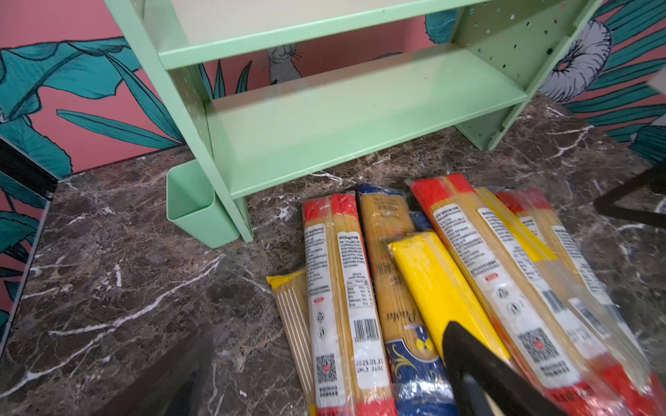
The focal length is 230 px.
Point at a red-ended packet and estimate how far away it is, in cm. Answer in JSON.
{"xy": [352, 382], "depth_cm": 23.4}
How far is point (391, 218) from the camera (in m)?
0.35
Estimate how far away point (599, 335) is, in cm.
23.7
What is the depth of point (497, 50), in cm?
41.0
